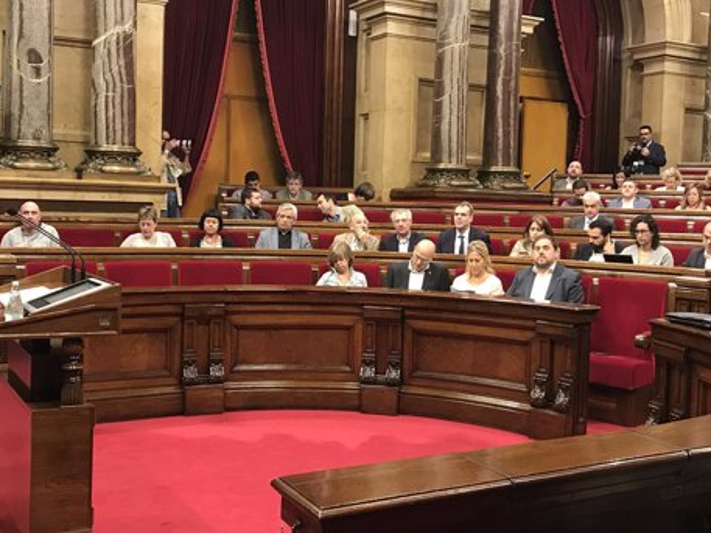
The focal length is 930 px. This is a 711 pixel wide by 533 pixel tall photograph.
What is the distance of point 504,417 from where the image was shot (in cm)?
514

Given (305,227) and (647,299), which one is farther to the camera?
(305,227)

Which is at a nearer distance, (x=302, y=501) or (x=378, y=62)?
(x=302, y=501)

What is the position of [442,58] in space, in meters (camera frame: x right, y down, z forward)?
(1.04, -2.49, 11.10)

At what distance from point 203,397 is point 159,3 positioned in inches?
234

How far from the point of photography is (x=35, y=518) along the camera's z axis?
289 centimetres

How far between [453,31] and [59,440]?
903 cm

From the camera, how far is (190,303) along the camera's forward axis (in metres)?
5.17

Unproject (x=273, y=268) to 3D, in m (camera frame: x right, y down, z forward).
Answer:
(-0.55, 0.01, 6.17)

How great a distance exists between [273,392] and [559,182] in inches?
332

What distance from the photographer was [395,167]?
11568 millimetres

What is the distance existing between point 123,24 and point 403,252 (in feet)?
13.3

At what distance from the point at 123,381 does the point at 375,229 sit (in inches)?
148

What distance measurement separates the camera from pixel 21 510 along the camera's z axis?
3006 millimetres

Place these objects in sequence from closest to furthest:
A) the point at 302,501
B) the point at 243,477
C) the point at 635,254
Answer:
1. the point at 302,501
2. the point at 243,477
3. the point at 635,254

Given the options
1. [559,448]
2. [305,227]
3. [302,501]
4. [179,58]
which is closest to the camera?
[302,501]

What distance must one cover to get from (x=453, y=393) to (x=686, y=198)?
4576mm

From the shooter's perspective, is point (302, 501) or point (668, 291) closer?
point (302, 501)

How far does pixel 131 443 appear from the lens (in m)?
4.59

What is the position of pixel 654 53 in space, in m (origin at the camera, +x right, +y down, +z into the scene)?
(4.52, -3.23, 14.04)

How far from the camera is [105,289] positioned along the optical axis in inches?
112

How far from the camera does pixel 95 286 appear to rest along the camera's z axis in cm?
291

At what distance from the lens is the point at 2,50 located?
877 centimetres
